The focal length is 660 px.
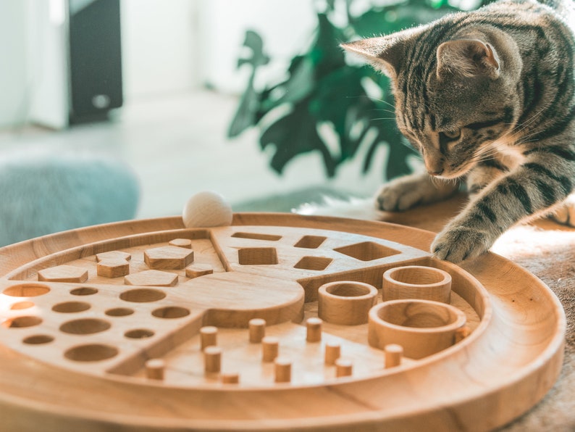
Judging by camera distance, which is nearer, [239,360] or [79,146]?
[239,360]

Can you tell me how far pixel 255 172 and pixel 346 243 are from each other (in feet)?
6.76

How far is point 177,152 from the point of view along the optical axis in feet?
9.84

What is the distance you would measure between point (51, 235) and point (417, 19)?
5.14 ft

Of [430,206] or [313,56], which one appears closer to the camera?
[430,206]

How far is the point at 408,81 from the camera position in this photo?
46.4 inches

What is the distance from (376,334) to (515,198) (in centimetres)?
53

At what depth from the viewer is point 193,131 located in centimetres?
332

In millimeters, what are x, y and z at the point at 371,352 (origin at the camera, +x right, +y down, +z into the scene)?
(77, 125, 599)

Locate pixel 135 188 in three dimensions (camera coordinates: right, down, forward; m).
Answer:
(-0.44, -0.08, 1.91)

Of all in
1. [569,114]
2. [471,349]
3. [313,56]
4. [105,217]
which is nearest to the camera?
[471,349]

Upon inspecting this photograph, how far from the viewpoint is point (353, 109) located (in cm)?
222

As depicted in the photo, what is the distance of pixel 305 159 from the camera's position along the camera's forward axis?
10.6 ft

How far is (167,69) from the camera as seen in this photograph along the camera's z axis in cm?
383

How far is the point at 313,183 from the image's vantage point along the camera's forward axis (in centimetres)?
281

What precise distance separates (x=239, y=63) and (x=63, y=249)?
4.48ft

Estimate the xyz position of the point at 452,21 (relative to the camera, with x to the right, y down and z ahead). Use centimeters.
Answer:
(31, -36, 123)

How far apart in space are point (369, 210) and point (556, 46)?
1.49 ft

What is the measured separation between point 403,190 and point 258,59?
979 millimetres

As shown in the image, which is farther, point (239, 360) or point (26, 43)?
point (26, 43)

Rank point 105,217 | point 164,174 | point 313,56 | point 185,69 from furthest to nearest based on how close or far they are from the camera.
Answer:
point 185,69 > point 164,174 > point 313,56 > point 105,217

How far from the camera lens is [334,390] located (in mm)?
505

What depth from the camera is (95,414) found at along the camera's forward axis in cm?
45
